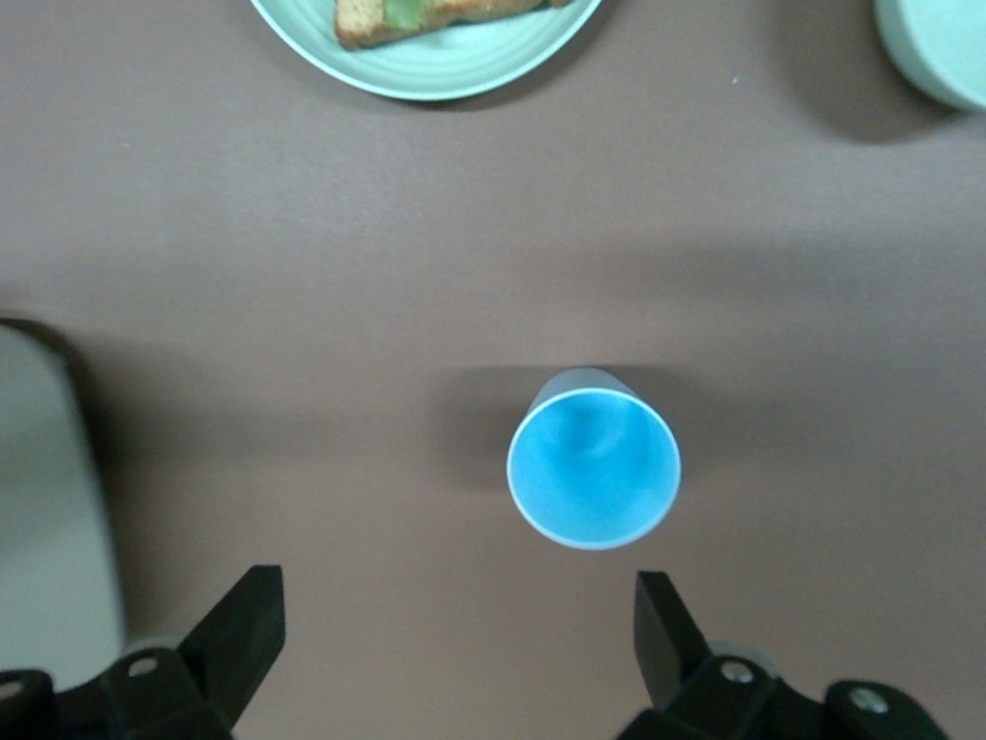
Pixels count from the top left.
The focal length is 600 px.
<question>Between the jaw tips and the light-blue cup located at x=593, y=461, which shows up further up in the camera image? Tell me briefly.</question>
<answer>The light-blue cup located at x=593, y=461 is further up in the camera image.</answer>
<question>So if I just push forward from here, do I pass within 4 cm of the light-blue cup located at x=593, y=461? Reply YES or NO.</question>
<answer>NO</answer>
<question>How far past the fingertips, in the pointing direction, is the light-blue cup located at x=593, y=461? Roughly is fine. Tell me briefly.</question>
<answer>18 cm forward.</answer>
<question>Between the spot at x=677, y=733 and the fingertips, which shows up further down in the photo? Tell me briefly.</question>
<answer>The spot at x=677, y=733 is further down in the photo.</answer>
